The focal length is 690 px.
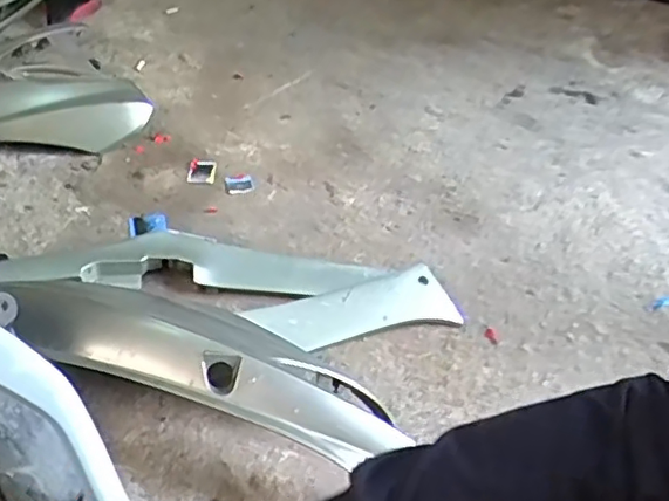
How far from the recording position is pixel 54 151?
3.925 ft

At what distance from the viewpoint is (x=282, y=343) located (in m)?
0.873

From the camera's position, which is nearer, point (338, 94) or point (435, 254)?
point (435, 254)

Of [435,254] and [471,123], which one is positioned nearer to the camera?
[435,254]

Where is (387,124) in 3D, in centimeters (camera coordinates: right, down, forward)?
(9.6, -24.1, 137.3)

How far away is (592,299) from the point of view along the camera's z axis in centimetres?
112.2

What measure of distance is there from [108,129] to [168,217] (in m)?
0.272

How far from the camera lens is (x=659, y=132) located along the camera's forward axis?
5.002ft

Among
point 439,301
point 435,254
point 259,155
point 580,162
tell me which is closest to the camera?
point 439,301

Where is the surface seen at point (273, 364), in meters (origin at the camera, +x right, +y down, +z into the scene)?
(-0.068, 0.127, 0.764)

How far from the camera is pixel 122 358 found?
2.504 feet

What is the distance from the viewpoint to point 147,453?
811mm

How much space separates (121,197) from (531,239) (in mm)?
683

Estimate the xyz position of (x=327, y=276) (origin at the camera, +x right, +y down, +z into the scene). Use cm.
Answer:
(-1.2, 3.9, 103.5)

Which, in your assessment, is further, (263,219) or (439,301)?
(263,219)

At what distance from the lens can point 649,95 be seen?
1.664 m

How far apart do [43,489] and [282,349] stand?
318 millimetres

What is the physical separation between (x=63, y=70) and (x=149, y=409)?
2.330 ft

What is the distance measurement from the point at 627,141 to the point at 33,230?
1.143m

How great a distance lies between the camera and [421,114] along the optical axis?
1428mm

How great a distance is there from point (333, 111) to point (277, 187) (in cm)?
26.2

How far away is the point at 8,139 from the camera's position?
3.978 feet

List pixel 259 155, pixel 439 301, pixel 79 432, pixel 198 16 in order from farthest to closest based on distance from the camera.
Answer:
pixel 198 16 > pixel 259 155 > pixel 439 301 > pixel 79 432
